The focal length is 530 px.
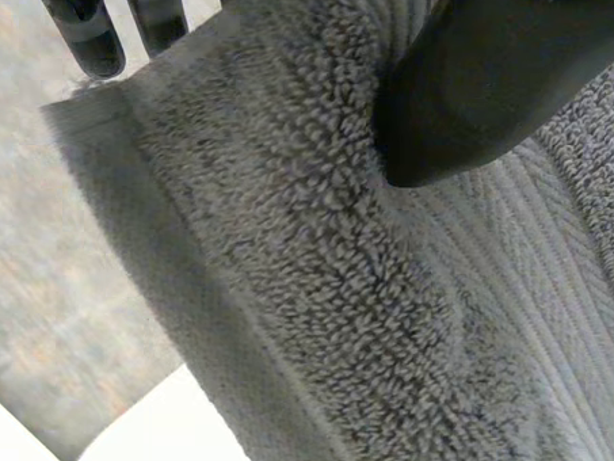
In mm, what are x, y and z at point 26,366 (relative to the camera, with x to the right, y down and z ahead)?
(-329, 160, 636)

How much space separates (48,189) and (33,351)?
0.193 m

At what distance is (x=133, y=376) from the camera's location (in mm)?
679

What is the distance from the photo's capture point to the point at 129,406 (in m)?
0.681

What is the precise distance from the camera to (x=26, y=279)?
2.046 feet

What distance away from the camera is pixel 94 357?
661mm

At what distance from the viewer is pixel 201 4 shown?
649 mm

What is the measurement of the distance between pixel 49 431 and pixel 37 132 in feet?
1.173

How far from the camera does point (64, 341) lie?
0.647 metres

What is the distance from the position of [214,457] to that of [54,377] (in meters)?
0.278

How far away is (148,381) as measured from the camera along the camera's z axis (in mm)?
686

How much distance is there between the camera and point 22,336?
0.630 metres

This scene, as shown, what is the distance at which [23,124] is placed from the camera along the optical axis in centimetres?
60.1

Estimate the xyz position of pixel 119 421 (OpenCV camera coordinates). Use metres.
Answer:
(-0.231, 0.236, 0.670)

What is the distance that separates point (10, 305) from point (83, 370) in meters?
0.115

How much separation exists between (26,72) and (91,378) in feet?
1.207

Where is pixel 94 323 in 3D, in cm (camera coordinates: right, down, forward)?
(-25.8, 11.3, 65.6)
